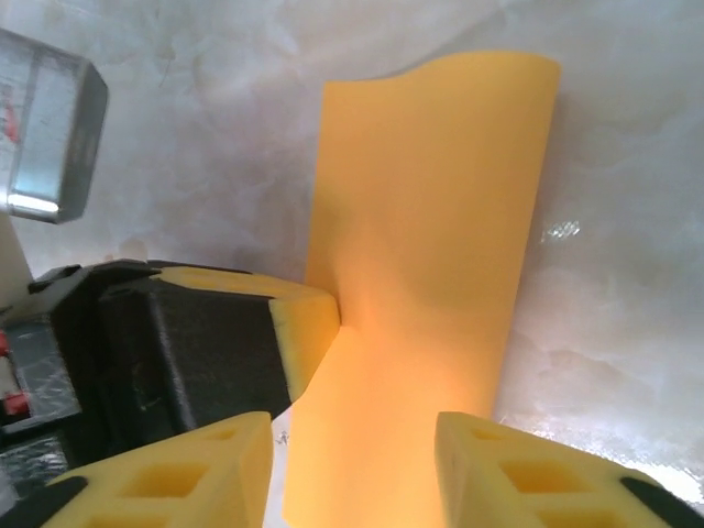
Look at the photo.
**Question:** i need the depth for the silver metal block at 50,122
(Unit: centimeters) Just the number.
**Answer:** 9

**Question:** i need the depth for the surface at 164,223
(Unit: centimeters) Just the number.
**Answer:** 21

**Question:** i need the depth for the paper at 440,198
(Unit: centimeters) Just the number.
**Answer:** 14

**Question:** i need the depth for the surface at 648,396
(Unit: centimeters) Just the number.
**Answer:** 12

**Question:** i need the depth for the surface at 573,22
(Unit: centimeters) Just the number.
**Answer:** 11

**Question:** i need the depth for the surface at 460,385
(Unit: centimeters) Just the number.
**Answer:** 14

